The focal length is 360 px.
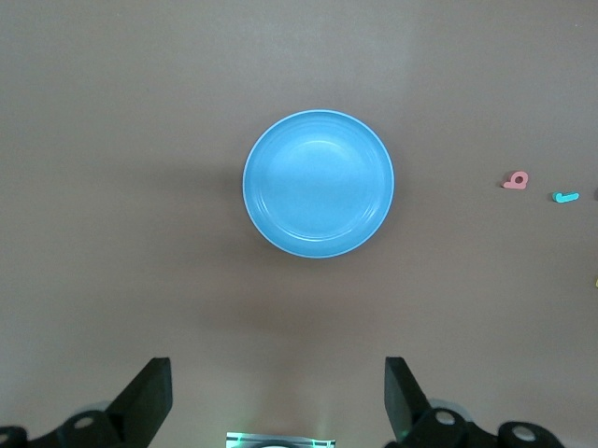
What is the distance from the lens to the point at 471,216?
51.7 centimetres

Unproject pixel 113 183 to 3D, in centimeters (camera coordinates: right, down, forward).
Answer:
(-25.5, -6.0, 48.7)

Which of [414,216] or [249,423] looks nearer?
[414,216]

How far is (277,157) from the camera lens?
47.7cm

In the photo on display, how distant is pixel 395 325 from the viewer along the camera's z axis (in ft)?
1.87

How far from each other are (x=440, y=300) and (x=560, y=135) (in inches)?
11.11

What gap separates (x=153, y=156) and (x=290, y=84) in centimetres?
20.2

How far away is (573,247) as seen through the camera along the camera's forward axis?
53.9cm

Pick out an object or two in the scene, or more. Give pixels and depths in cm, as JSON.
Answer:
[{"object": "blue plate", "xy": [320, 184], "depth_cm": 49.1}]

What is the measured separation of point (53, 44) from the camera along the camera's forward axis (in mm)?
432

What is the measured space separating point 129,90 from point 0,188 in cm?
22.6

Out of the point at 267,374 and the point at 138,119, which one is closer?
the point at 138,119

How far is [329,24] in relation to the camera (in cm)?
43.5

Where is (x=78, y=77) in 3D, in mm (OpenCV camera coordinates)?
(-276, -187, 444)

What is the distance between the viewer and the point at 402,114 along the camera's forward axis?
1.544 ft

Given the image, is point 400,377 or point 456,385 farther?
point 456,385

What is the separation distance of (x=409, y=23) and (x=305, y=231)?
29.2 centimetres

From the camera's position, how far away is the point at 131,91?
1.478ft
